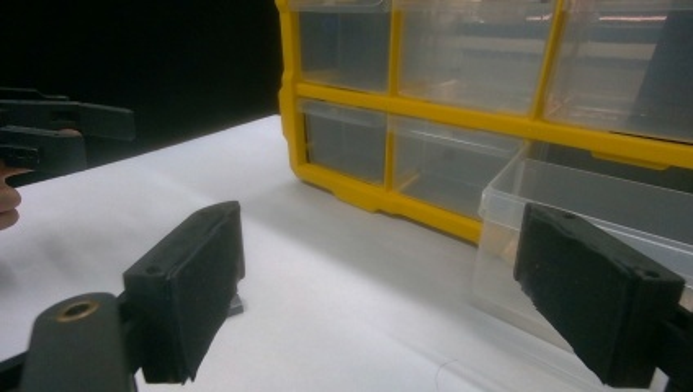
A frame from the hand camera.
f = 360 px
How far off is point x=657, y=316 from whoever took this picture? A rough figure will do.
0.06 m
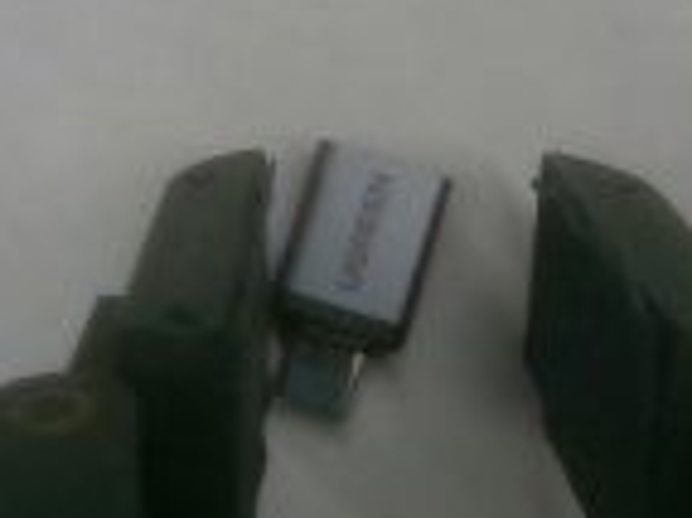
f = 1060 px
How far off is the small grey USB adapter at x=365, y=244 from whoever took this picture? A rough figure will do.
0.09 m
